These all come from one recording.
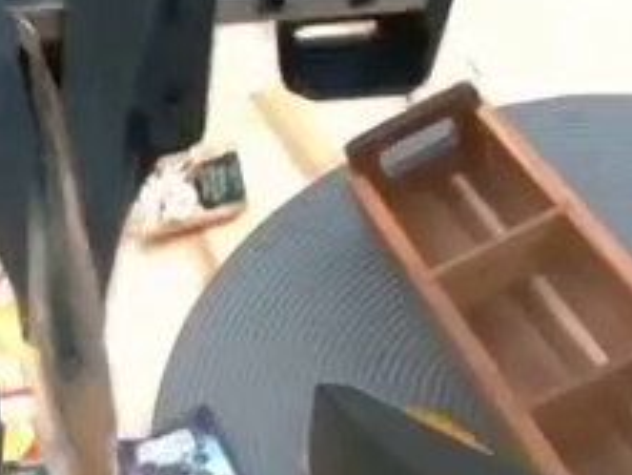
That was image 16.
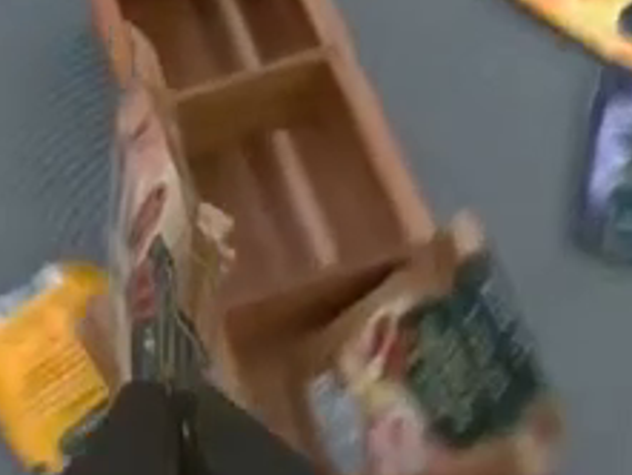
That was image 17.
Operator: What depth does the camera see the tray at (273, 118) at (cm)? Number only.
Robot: 34.9
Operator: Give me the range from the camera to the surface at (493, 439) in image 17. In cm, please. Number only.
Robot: 26.1
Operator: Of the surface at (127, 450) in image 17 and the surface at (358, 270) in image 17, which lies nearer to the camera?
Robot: surface at (127, 450) in image 17
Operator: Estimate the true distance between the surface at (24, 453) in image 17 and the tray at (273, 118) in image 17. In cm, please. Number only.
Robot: 15.0
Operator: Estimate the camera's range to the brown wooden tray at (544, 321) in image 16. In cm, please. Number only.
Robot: 46.8
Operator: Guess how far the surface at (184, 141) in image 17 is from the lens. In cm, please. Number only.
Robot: 33.8
